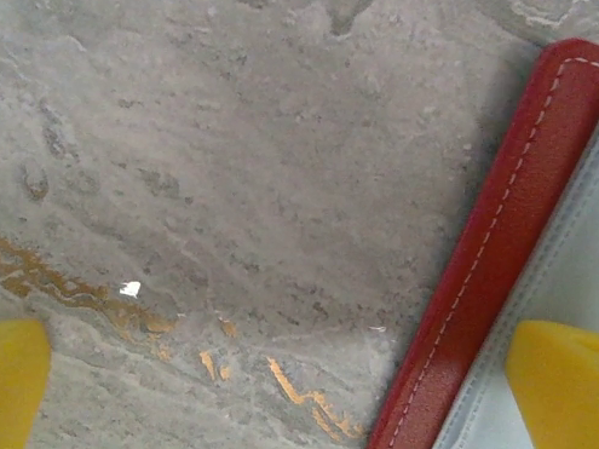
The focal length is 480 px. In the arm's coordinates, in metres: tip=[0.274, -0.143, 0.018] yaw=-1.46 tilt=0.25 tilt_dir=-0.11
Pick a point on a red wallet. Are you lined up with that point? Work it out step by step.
Red wallet: at (575, 78)
Where the gripper would land: (276, 331)
Offset right in the image ≈ 0.054 m
Offset up in the image ≈ 0.051 m
Image right, in the arm's axes = (cos(yaw), sin(yaw)) = (cos(-1.46), sin(-1.46)) = (0.111, -0.994)
Image up, in the arm's axes = (-sin(yaw), cos(yaw)) = (0.994, 0.111)
Move = offset right × image right + offset up × image up = 0.054 × (0.111, -0.994) + 0.051 × (0.994, 0.111) = (0.057, -0.048) m
Goal = tip + move = (0.274, -0.143) + (0.057, -0.048) = (0.331, -0.191) m
Length of the move = √(0.057² + (-0.048)²) = 0.075 m
Lined up (within 0.02 m)? 0.075 ≥ 0.02, so no
